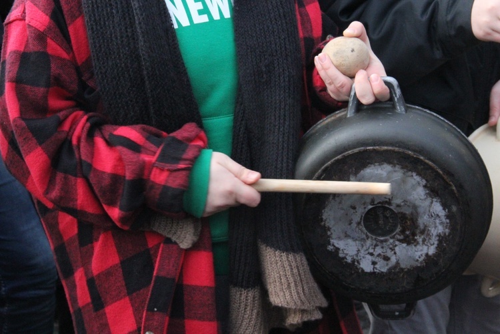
### Would the wooden spoon handle located at (x=322, y=186) go between two walls 0.03 meters apart?
yes

### What is the length of the green cuff of sleeve located at (x=198, y=184) at its widest or tallest, whichever is longer, in m?
approximately 0.09 meters

### How about the black cast iron pot, does it exceed 0.63 meters across?
no

### is the potato thinner than 0.077 meters across
yes

### Looking at this photo, what's the depth of the potato, in m?
approximately 1.26 meters

